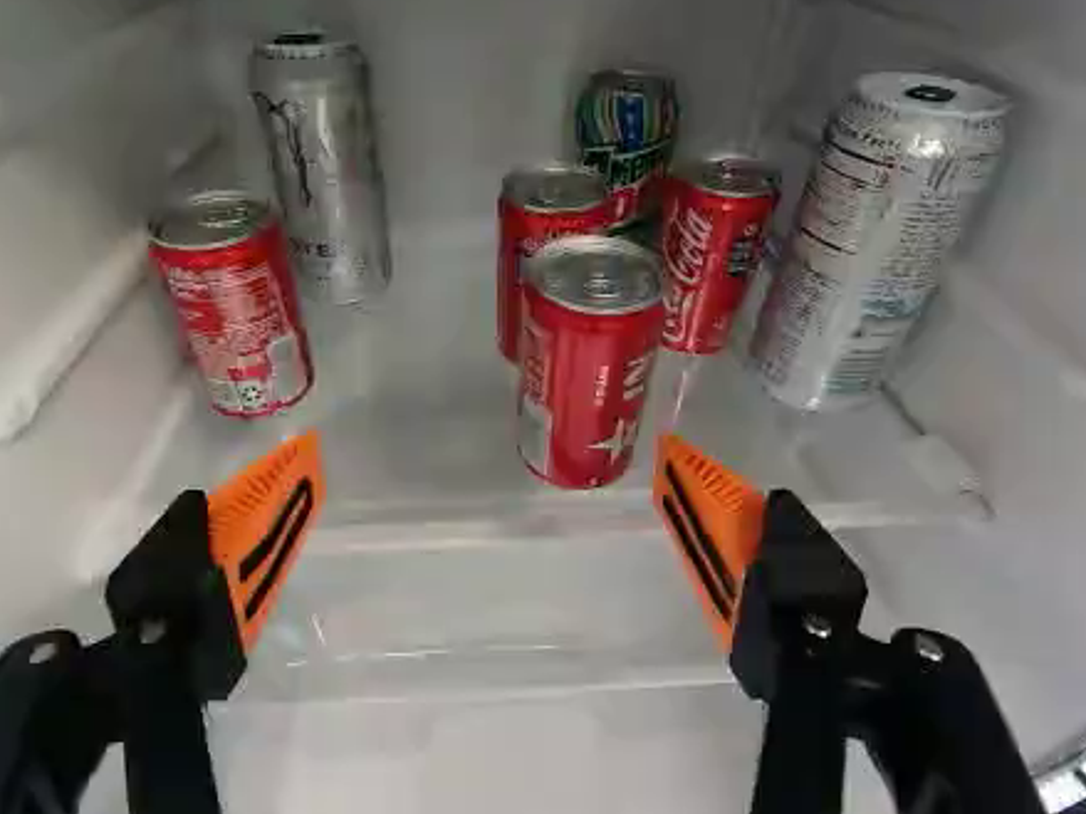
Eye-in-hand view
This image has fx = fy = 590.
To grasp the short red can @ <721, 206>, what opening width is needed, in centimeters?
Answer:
4.9cm
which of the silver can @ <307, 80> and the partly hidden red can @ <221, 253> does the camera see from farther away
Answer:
the silver can
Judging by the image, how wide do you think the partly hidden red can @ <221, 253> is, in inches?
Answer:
2.0in
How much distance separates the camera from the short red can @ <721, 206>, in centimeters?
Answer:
29.5cm
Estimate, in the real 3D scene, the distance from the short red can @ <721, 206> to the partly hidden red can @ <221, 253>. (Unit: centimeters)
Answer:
23.5cm
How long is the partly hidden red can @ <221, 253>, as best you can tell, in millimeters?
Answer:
109mm
